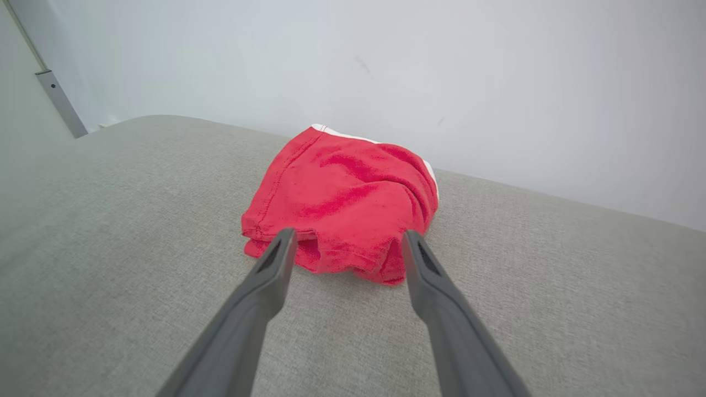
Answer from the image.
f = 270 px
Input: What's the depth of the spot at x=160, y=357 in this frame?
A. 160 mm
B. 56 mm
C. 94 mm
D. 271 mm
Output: A. 160 mm
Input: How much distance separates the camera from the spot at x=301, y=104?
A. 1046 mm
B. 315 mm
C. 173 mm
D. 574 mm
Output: D. 574 mm
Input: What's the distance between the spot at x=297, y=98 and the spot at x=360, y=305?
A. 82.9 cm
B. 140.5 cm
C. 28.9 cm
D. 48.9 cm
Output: D. 48.9 cm
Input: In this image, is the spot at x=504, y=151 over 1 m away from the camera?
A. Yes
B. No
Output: B. No
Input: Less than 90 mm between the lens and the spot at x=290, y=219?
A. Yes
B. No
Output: B. No
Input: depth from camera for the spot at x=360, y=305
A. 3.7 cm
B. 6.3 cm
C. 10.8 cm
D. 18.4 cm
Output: D. 18.4 cm
